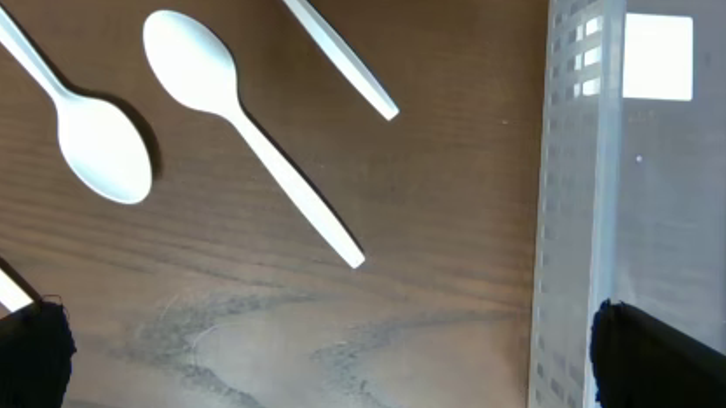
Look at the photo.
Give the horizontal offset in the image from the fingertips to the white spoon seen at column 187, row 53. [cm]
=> 7.1 cm to the left.
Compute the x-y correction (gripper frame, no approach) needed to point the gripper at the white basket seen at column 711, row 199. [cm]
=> 20.5 cm to the right, 9.1 cm down.
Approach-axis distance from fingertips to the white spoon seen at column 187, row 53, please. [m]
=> Approximately 0.211 m.
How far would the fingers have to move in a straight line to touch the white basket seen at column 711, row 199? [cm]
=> Approximately 28.9 cm.
